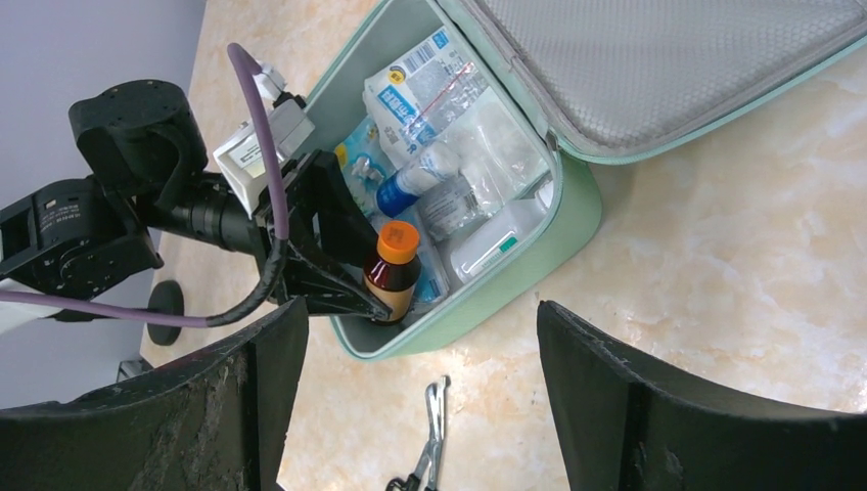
Direction check: does moving the scissors to the medicine kit mean going left or right in the image?
Options: left | right
right
which direction does the medicine kit need to be dragged to reach the brown bottle, right or left?
Options: left | right
left
Starting from the medicine kit, which way in the image do you go to reach the scissors: up or down?
Options: down | up
down
Within the camera frame, is the scissors situated up or down from the brown bottle?
Options: down | up
down
If a person carried the medicine kit to the scissors, would they be moving it farther from the camera or closer to the camera?
Options: closer | farther
farther
